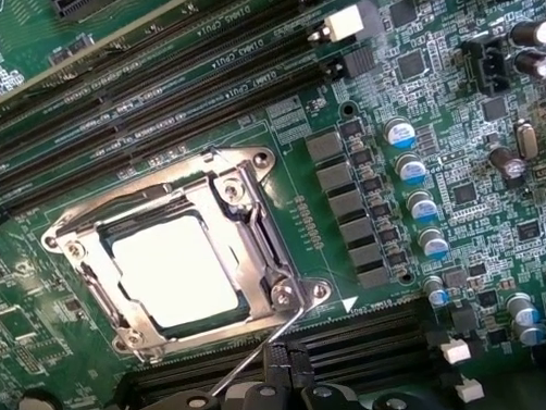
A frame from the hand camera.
depth difference (the cpu at (171, 272) farther than the spot at (273, 86)): 1.0 inches
depth at the spot at (33, 270): 7.0 inches
camera depth of the little capacitors at (418, 203): 5.5 inches
d(the cpu at (171, 272), the little capacitors at (418, 203)): 3.6 inches
dist the spot at (183, 137) to the spot at (52, 160): 2.0 inches
